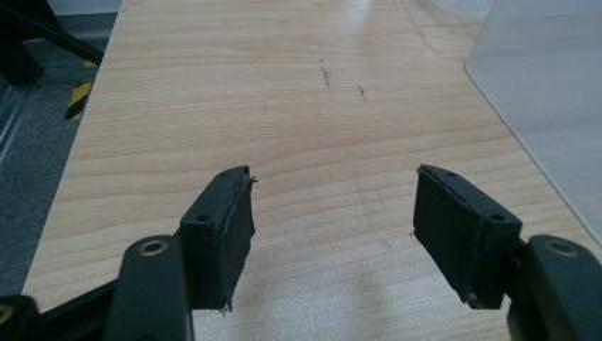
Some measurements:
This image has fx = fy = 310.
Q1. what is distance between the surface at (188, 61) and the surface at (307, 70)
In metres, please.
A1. 0.093 m.

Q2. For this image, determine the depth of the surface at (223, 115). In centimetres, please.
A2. 20.3 cm.

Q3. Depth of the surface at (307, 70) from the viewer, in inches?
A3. 9.3 in.

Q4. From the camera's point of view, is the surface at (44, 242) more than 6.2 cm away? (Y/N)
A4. Y.

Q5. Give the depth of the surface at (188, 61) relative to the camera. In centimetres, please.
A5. 23.9 cm.

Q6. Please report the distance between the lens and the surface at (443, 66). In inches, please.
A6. 9.5 in.

